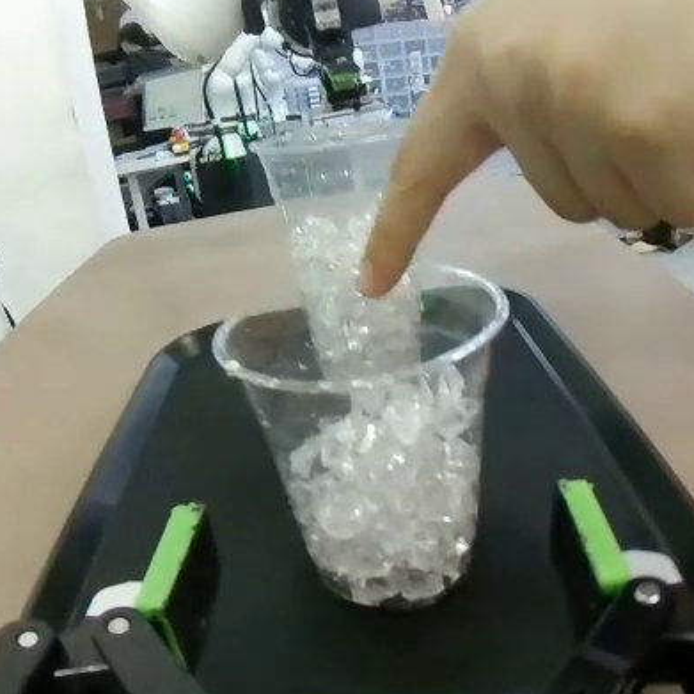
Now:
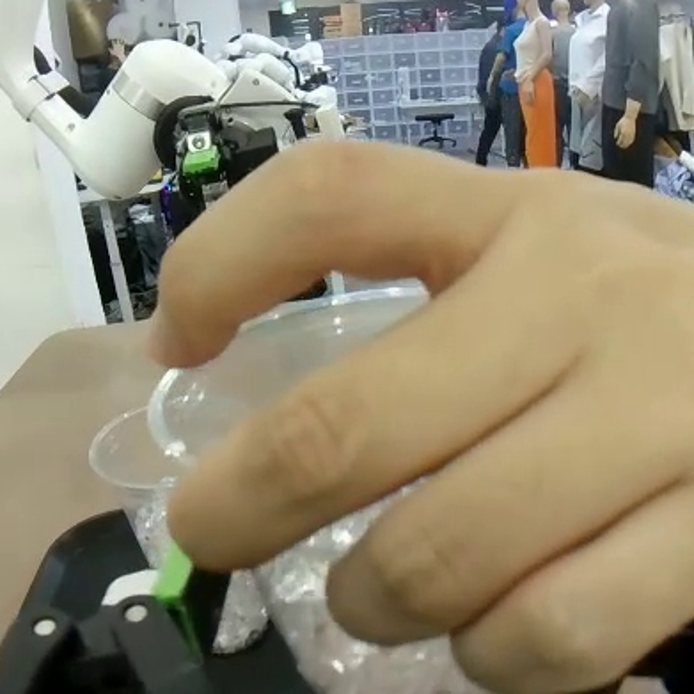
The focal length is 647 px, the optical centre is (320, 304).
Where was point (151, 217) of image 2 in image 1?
[176, 198]
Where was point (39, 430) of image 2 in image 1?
[117, 293]
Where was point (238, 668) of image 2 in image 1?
hidden
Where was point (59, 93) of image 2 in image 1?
out of view
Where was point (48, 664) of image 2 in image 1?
on the gripper
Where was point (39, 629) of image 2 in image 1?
on the gripper
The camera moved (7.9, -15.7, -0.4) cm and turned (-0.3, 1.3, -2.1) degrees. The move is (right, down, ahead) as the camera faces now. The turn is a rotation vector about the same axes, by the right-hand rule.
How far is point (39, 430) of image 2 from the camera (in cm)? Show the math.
Match in image 1: (117, 293)
Lens distortion: too large to triangulate
Depth by eye: about 64.1 cm
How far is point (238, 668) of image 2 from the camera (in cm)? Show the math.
Match in image 1: hidden, so can't triangulate
Depth by eye: about 33.6 cm
